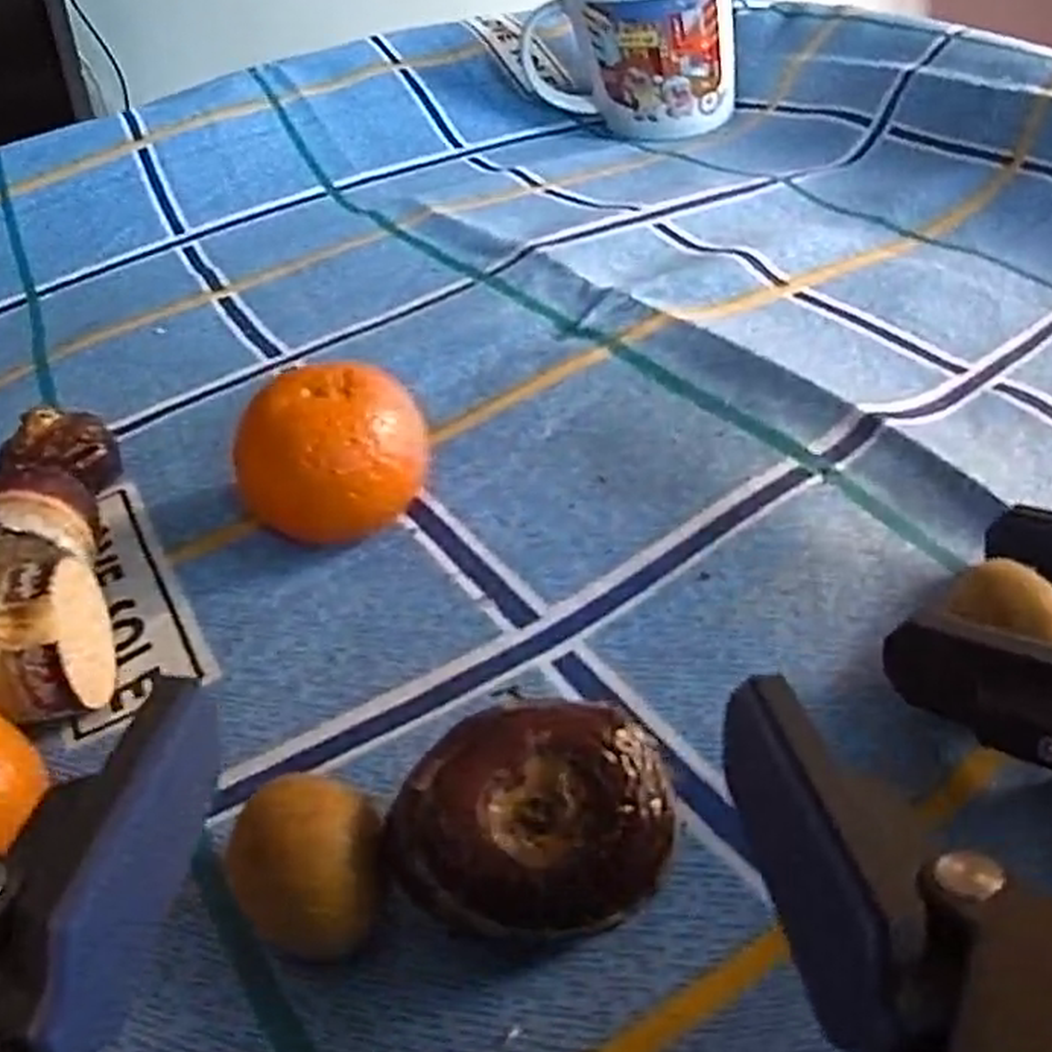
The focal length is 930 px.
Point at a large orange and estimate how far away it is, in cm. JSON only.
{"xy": [329, 452], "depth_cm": 20.3}
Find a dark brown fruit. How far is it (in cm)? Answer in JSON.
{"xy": [531, 818], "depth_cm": 12.4}
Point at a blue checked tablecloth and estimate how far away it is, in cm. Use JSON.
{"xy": [798, 263], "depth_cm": 31.1}
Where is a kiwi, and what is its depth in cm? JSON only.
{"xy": [304, 864], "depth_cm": 12.3}
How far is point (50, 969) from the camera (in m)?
0.064
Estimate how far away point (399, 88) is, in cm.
49.4
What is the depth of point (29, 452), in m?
0.239
